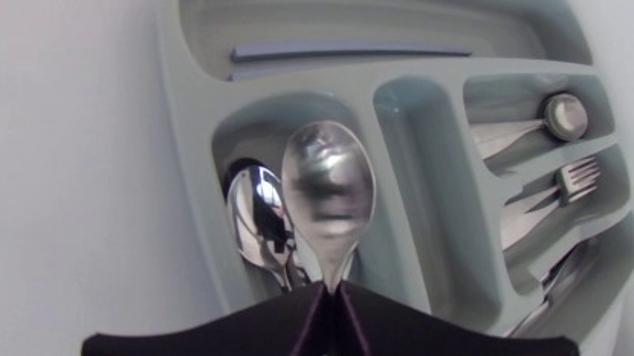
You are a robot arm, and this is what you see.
- quick check: the silver spoon located at [326, 182] or the surface at [254, 219] closer to cam?
- the silver spoon located at [326, 182]
- How far is the surface at [585, 64] from where the picture was taken?
- 239 mm
- How far does the camera sit from the surface at [112, 162]?
- 131 mm
